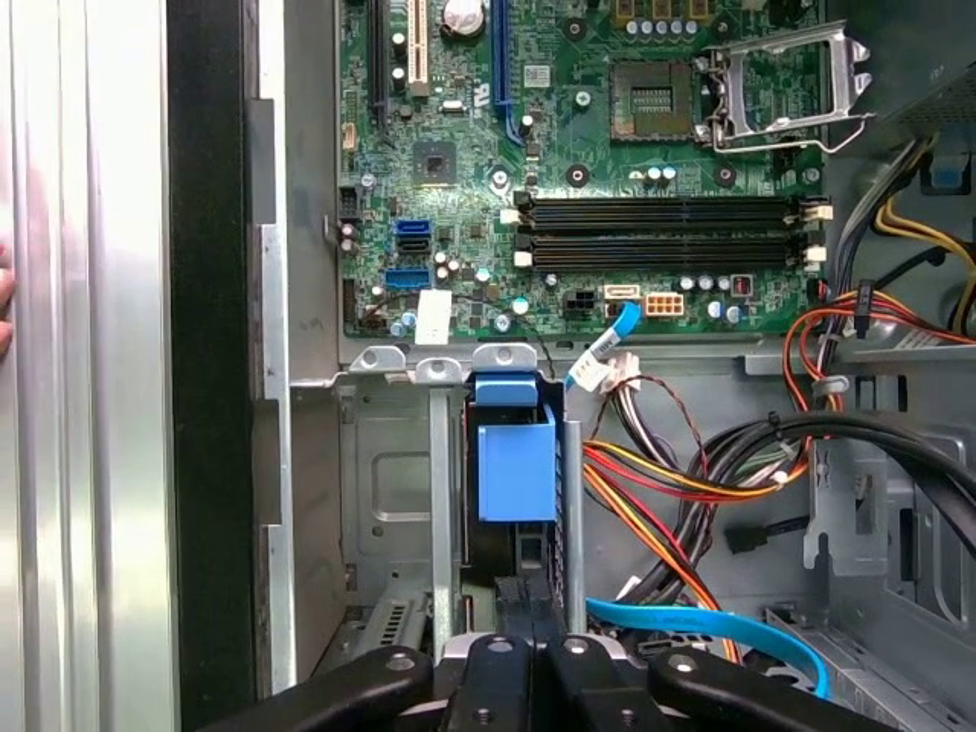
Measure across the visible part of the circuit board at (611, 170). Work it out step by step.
Actual size ≈ 24.1 cm
Endpoints: (342, 170), (819, 170)
Size in the image = 819 − 342 = 477 px
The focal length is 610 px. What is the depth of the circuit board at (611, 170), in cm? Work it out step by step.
Depth = focal length × actual size ÷ size in the image = 610 × 24.1 ÷ 477 = 30.8 cm
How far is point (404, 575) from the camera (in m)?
0.318
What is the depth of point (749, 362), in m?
0.309
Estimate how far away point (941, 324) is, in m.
0.314
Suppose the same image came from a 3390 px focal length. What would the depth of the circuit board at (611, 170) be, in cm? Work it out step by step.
Depth = focal length × actual size ÷ size in the image = 3390 × 24.1 ÷ 477 = 171.3 cm
